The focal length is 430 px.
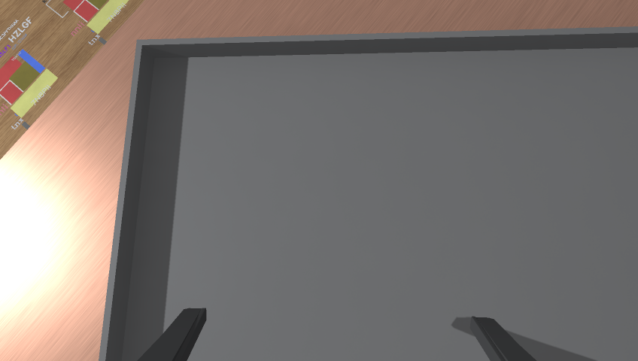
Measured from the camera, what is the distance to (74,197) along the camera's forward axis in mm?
240

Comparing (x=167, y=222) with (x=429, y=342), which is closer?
(x=429, y=342)

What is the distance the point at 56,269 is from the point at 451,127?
224mm

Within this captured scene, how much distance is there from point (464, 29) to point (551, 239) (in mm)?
120

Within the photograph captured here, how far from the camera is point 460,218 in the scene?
215mm

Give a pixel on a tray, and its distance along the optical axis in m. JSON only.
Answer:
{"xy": [381, 195], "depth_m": 0.221}

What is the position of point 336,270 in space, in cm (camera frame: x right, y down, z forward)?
(0.9, 4.5, 21.6)

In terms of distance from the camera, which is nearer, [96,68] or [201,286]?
[201,286]

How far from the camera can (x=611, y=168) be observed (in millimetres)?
213

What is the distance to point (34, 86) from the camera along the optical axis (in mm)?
1152

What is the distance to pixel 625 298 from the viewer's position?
0.201 meters

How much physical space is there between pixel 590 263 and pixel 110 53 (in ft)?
0.930

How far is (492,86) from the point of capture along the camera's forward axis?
0.227 meters

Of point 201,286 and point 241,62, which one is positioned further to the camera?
point 241,62

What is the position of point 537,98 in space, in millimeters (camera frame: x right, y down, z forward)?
(114, -43, 224)

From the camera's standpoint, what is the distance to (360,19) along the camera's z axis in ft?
0.806

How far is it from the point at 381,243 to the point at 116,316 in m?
0.135

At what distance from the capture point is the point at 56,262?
9.17 inches
